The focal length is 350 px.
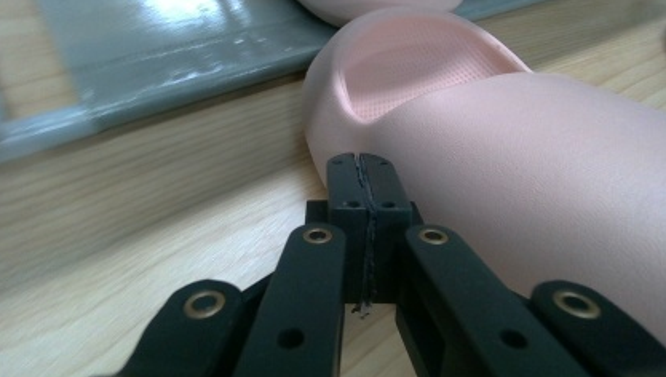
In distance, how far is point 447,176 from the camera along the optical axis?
0.296ft

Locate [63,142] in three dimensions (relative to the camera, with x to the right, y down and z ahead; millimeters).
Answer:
(-93, -16, 119)

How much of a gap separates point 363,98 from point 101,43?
10.7cm

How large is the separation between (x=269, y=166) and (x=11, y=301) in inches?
3.36

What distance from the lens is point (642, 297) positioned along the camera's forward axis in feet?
0.220

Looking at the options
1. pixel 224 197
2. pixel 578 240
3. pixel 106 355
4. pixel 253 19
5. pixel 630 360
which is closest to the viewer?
pixel 630 360

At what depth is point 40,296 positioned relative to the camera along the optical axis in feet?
0.326

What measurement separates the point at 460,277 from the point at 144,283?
0.094 meters

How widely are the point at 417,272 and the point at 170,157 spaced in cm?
10.0

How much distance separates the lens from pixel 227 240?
118 millimetres

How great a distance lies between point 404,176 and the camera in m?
0.098

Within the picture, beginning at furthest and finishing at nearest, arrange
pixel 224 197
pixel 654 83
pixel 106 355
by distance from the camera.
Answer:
pixel 654 83 → pixel 224 197 → pixel 106 355

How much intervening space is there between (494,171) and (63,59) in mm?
157

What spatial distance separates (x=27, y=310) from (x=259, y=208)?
0.071m

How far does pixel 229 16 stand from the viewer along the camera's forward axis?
15.9 centimetres

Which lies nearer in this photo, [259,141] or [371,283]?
[371,283]

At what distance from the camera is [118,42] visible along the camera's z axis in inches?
5.51

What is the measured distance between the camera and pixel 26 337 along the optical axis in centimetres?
9.5

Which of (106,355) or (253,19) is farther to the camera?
(253,19)

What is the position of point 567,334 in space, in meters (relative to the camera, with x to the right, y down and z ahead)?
(0.036, 0.022, 0.052)

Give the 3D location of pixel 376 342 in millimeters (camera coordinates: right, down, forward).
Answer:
(14, 51, 115)

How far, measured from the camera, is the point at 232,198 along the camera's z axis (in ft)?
0.410
